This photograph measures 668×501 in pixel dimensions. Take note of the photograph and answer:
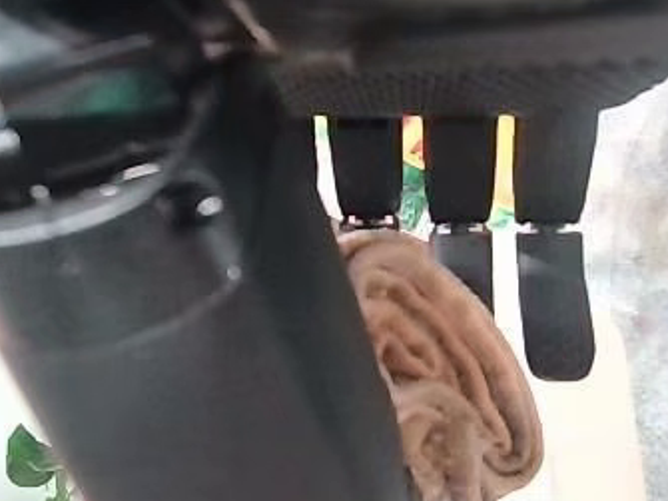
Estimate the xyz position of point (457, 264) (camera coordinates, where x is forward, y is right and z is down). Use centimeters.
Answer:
(14.1, 3.0, 0.3)

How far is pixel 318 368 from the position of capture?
71mm

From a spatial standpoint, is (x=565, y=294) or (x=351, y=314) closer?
(x=351, y=314)

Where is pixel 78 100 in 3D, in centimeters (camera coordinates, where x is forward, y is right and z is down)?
(5.8, -2.3, -1.3)

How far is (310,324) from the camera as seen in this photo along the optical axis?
0.07 metres

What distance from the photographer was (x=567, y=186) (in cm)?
12.6

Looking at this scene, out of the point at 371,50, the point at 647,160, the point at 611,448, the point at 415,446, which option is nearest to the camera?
the point at 371,50

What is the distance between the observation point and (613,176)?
0.93m

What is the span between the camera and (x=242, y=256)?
0.209ft

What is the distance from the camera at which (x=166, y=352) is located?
0.07 meters

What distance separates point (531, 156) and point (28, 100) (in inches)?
3.74

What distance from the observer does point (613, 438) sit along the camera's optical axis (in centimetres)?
29.3

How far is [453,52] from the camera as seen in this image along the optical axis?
0.06 metres

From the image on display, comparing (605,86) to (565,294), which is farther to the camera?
(565,294)

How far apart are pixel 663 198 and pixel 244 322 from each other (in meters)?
0.89

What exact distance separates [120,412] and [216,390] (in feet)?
0.03

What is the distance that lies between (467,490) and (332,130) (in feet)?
0.25

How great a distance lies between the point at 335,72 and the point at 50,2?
0.085 feet

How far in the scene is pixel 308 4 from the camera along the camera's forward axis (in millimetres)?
54

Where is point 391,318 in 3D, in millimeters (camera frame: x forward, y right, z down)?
(109, 11, 12)

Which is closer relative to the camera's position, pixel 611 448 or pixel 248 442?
pixel 248 442

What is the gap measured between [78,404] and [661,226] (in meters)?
0.87

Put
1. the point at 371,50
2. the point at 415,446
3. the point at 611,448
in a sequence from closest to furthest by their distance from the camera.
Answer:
the point at 371,50 < the point at 415,446 < the point at 611,448
